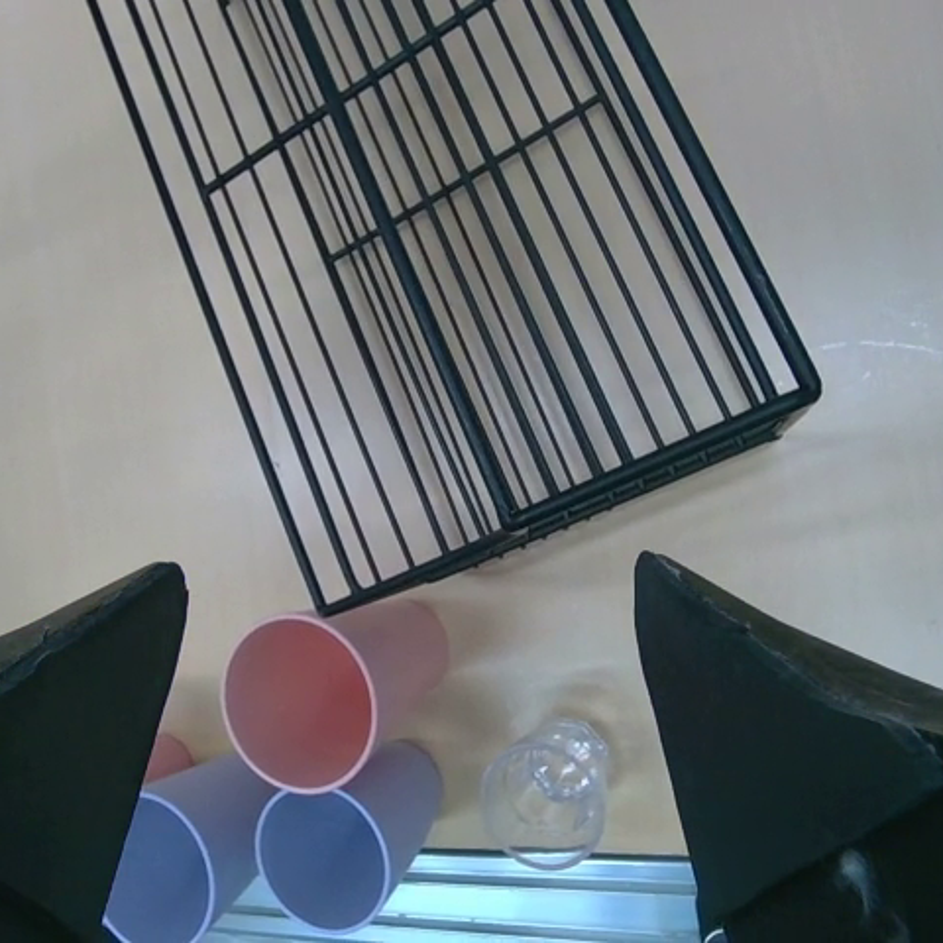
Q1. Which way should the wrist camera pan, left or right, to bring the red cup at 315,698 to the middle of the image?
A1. left

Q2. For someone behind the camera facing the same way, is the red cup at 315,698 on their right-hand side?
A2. no

